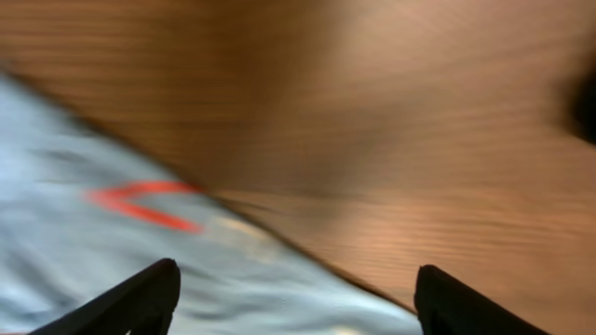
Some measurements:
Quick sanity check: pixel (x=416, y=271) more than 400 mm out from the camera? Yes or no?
No.
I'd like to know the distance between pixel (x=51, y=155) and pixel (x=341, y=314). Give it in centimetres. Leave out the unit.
20.3
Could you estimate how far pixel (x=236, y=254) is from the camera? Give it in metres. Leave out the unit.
0.189
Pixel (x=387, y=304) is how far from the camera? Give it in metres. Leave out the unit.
0.199
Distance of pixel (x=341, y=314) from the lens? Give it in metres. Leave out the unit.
0.207
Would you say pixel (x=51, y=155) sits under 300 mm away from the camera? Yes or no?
Yes.
